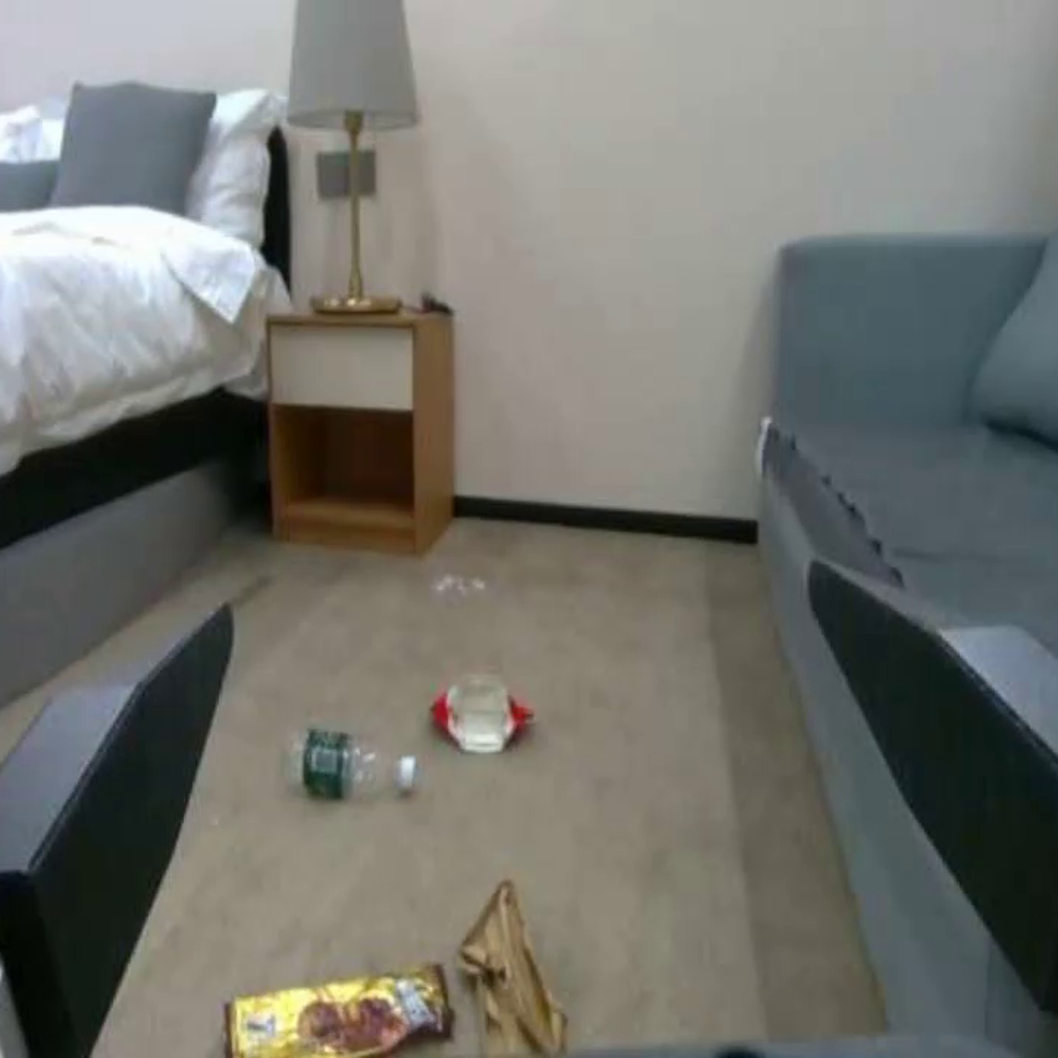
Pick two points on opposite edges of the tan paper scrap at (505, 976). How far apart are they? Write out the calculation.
Actual span ≈ 6.8 cm
Edges: (470, 991), (536, 965)
Span in pixels = sqrt((536 - 470)^2 + (991 - 965)^2) = 71 px
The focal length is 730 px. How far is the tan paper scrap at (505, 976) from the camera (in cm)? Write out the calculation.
Distance from the camera = focal length * actual span / span in pixels = 730 * 6.8 / 71 = 69.9 cm
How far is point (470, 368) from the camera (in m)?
1.998
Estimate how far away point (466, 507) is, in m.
2.077
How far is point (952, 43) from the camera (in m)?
1.589
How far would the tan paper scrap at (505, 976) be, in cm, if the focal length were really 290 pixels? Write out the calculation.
Distance from the camera = focal length * actual span / span in pixels = 290 * 6.8 / 71 = 27.8 cm
